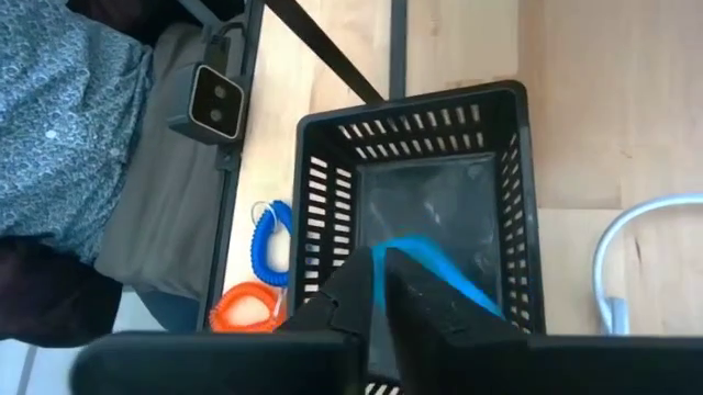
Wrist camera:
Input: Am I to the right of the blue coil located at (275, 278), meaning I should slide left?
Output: yes
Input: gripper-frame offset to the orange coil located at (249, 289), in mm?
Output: It's 80 mm left, 90 mm down and 115 mm forward.
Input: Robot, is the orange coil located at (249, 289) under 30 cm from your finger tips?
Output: yes
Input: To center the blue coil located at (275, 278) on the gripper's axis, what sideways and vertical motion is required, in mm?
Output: The sideways and vertical offset from the gripper's axis to the blue coil located at (275, 278) is 60 mm left and 78 mm down.
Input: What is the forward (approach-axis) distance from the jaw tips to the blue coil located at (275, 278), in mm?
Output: 109 mm from the fingertips.
